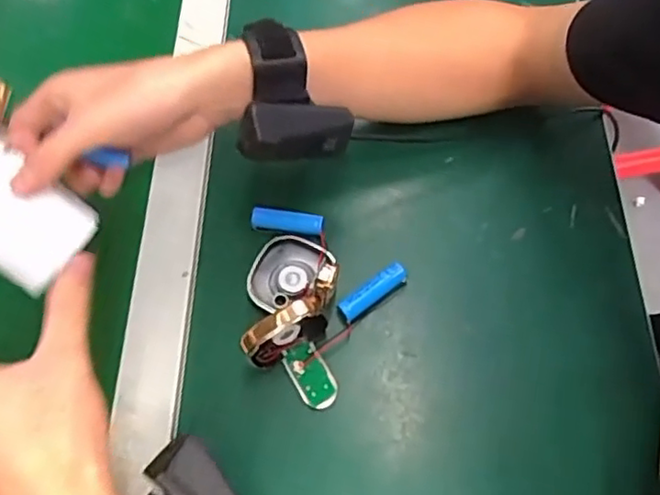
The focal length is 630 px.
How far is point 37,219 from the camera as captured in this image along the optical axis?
1.142 ft

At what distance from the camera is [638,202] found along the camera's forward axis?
49.27 inches

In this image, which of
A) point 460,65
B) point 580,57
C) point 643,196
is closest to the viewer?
point 580,57

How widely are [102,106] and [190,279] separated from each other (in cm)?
14.1

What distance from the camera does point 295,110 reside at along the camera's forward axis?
0.372 m

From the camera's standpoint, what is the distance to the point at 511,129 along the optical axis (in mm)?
467

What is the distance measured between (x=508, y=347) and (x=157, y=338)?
8.97 inches

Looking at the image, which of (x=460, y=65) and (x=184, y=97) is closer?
(x=184, y=97)

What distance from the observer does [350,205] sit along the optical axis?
0.452 meters

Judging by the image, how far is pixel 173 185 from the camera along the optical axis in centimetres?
42.9

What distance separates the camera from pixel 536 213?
44.7cm

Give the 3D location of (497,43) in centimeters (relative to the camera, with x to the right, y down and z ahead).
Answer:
(10.8, -13.2, 39.9)

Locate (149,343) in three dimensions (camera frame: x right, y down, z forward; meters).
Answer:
(-0.119, 0.061, 0.420)

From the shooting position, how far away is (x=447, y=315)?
0.423 meters

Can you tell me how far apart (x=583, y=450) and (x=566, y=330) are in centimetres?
7.1

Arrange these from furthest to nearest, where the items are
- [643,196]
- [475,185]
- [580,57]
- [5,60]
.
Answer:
1. [643,196]
2. [5,60]
3. [475,185]
4. [580,57]

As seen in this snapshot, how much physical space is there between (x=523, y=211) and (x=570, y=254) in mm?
42

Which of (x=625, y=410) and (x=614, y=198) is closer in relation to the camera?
(x=625, y=410)

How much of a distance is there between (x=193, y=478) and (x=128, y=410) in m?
0.111

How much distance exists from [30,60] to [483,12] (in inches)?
16.03

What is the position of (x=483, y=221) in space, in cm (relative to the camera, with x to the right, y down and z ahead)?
(10.8, -1.9, 44.8)

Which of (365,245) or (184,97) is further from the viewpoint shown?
(365,245)

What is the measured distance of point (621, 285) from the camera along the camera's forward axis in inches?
16.61
